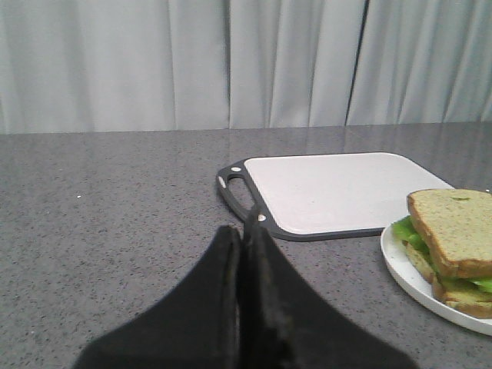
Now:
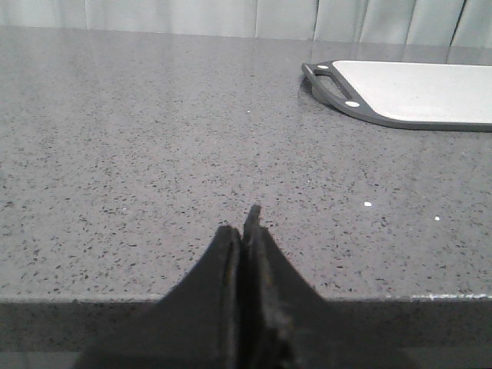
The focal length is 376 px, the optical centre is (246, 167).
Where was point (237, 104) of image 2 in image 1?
[159, 228]
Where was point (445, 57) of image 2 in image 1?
[341, 141]
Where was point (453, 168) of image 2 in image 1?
[337, 286]
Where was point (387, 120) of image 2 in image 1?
[287, 234]
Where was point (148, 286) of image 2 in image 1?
out of view
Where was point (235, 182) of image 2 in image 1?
hidden
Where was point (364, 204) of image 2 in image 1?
hidden
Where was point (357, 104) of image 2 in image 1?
[264, 218]
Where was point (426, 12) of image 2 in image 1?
[322, 100]
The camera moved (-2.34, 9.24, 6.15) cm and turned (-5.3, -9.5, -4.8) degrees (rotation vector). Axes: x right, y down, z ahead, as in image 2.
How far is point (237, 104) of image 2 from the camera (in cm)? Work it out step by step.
Same point in image 1: (159, 228)
Lens distortion: small
Without the rotation = (159, 228) rotated by (5.3, 9.5, 4.8) degrees = (220, 187)
Disparity in y = 187 - 104 = 83 px
Pixels from centre = 187 - 167 = 20 px
Depth = (focal length * move down - pixels from centre * move ahead) / disparity = (376 * 9.24 - 20 * 6.15) / 83 = (3474.24 - 123) / 83 = 3351.24 / 83 = 40.4 cm
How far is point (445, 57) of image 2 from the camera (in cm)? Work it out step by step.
Same point in image 1: (341, 141)
Lens distortion: small
Without the rotation = (341, 141) rotated by (5.3, 9.5, 4.8) degrees = (416, 114)
Disparity in y = 114 - 57 = 57 px
Pixels from centre = 114 - 167 = -53 px
Depth = (focal length * move down - pixels from centre * move ahead) / disparity = (376 * 9.24 - (-53) * 6.15) / 57 = (3474.24 - (-325.95)) / 57 = 3800.19 / 57 = 66.7 cm
